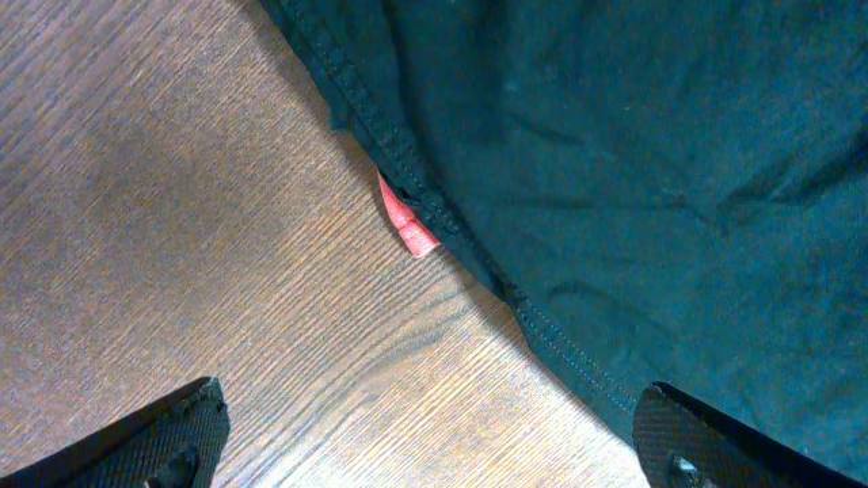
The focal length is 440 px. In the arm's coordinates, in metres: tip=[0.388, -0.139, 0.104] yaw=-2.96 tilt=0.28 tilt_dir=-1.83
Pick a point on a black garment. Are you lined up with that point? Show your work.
Black garment: pixel (616, 143)
Spot straight below the gripper: (401, 274)
Offset right in the image ≈ 0.099 m
Offset up in the image ≈ 0.061 m
Image right, in the arm's axes = (cos(yaw), sin(yaw)) = (cos(-2.96), sin(-2.96)) = (-0.984, -0.181)
Image up, in the arm's axes = (-sin(yaw), cos(yaw)) = (0.181, -0.984)
Move = offset right * image right + offset up * image up = 0.099 * (-0.984, -0.181) + 0.061 * (0.181, -0.984) = (-0.086, -0.078) m
Target = tip + move = (0.388, -0.139) + (-0.086, -0.078) = (0.302, -0.217) m
Distance to move = sqrt((-0.086)^2 + (-0.078)^2) = 0.116 m
Lined up (within 0.02 m)? 0.116 >= 0.02, so no
